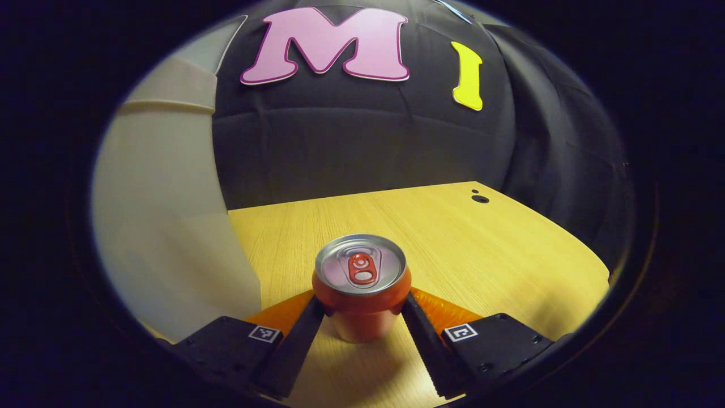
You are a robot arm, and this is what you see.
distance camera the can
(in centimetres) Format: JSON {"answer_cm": 9.3}
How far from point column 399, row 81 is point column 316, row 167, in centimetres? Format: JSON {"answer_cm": 30.6}
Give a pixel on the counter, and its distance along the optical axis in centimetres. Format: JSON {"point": [464, 249], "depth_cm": 28.1}
